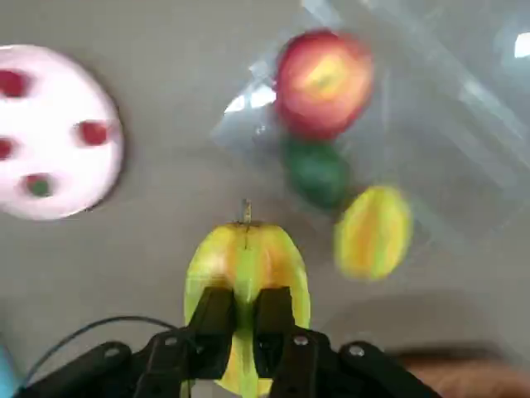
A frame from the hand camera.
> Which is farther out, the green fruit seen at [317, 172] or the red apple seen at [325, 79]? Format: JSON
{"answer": "green fruit"}
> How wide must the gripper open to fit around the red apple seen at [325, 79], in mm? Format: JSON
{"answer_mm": 66}
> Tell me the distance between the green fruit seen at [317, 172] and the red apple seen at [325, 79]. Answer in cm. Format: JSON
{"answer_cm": 10.9}
